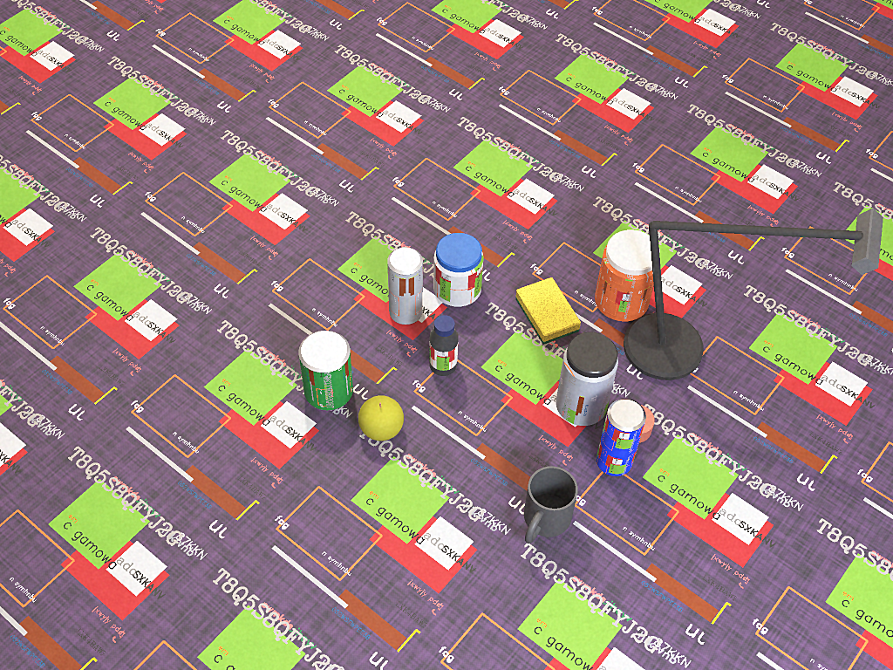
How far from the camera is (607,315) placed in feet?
6.145

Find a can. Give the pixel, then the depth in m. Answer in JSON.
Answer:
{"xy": [326, 370], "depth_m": 1.683}

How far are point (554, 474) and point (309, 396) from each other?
0.384m

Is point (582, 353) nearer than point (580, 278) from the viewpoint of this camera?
Yes

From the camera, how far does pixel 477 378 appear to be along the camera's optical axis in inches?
71.24

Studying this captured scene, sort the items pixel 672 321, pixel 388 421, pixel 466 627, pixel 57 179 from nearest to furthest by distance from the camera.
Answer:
pixel 466 627 < pixel 388 421 < pixel 672 321 < pixel 57 179

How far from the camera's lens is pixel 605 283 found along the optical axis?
182.5 cm

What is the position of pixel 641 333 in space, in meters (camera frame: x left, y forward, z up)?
(-0.304, 1.842, 0.002)

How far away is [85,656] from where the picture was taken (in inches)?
60.77

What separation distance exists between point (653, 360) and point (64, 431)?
888mm

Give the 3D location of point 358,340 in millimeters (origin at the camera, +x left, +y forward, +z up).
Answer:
(137, 1846, -9)

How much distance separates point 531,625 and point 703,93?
3.590ft

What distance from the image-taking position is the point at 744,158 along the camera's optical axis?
6.866 feet

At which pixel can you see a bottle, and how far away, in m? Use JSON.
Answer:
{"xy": [443, 346], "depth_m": 1.749}

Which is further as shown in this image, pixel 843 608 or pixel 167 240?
pixel 167 240

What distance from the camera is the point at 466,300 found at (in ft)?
6.142

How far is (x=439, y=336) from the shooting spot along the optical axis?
174.1 cm

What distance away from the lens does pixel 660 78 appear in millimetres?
2209

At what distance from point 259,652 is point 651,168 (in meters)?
1.069
